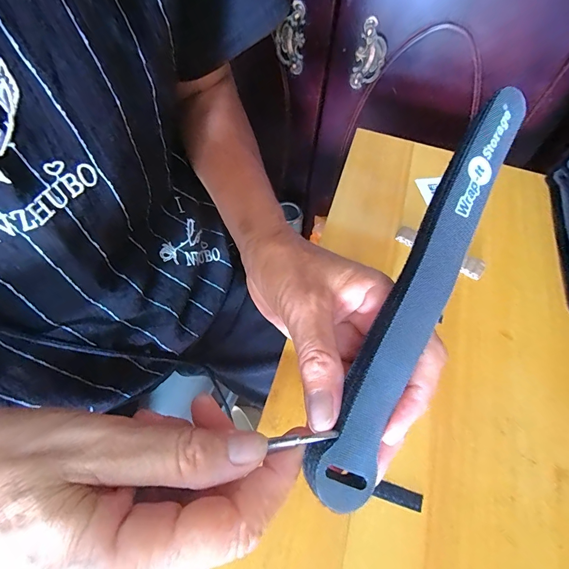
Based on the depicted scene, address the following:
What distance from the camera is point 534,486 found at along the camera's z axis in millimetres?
247

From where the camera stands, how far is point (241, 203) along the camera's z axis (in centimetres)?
23.7

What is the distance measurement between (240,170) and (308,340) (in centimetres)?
14.7

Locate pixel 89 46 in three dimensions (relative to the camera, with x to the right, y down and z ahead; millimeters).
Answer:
(-85, -104, 150)

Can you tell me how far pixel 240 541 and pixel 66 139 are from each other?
0.183 meters

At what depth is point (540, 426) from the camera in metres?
0.267

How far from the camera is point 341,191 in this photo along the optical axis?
390 millimetres

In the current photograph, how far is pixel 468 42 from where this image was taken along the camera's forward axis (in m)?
0.447

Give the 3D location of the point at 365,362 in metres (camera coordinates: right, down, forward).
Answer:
(0.035, 0.034, 0.149)

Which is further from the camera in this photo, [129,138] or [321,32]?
[321,32]

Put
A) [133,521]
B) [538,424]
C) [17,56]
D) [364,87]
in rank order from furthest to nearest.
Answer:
1. [364,87]
2. [538,424]
3. [17,56]
4. [133,521]

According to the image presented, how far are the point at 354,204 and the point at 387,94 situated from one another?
0.824ft

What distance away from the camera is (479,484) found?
259 millimetres

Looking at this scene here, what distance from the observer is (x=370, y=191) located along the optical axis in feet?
1.289

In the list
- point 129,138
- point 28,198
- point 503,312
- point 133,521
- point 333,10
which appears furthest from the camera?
point 333,10

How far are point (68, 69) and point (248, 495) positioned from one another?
0.188 metres

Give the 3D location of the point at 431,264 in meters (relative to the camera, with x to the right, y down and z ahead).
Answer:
(0.063, -0.008, 0.148)

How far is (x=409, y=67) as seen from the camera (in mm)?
490

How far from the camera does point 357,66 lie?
494mm

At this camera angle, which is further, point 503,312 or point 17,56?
point 503,312

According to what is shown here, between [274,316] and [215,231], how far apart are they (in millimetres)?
168

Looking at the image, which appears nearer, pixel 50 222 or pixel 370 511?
pixel 50 222

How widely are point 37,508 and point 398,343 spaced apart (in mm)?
135
